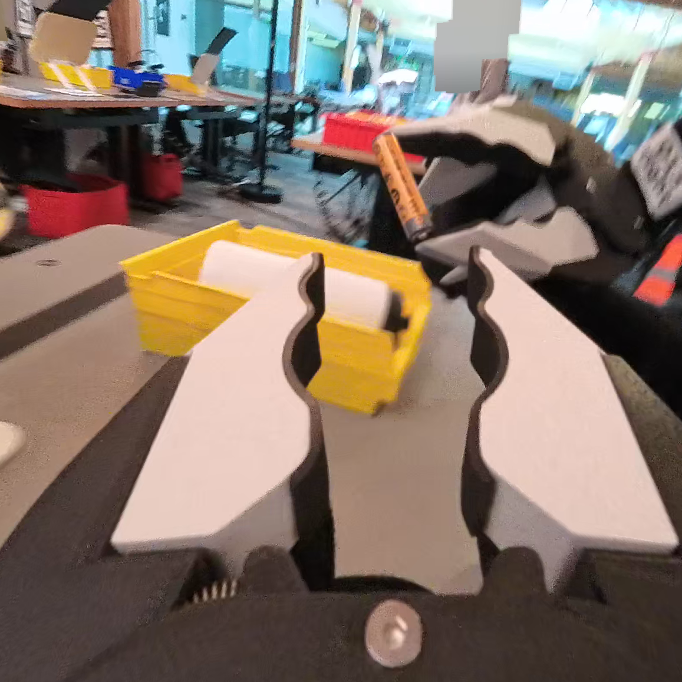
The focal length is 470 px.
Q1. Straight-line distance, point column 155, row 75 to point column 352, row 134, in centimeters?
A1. About 210.0 cm.

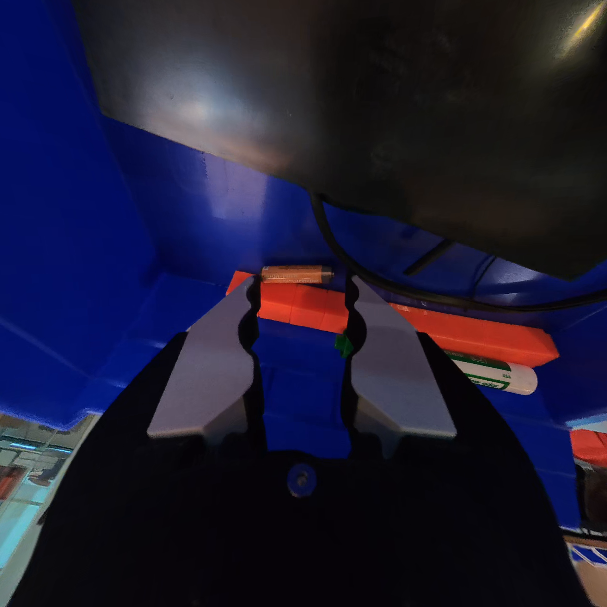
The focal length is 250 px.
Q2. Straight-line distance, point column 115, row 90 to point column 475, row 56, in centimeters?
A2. About 9.9 cm.

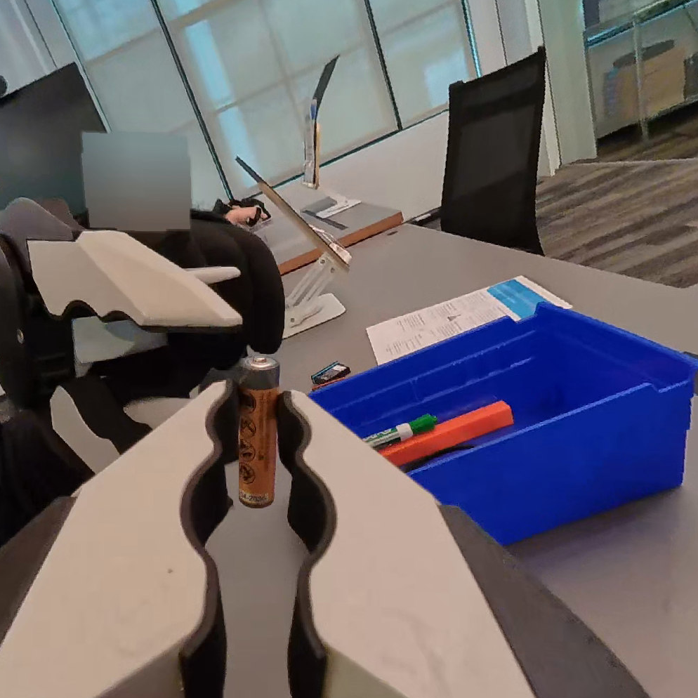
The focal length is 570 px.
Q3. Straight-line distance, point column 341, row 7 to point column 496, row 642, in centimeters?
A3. About 562.8 cm.

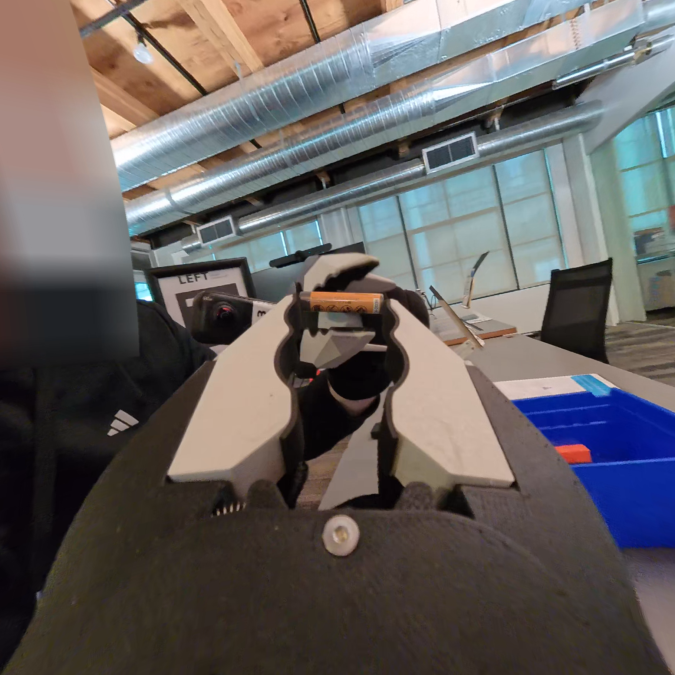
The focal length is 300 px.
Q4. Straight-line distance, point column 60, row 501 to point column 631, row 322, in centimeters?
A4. About 564.8 cm.

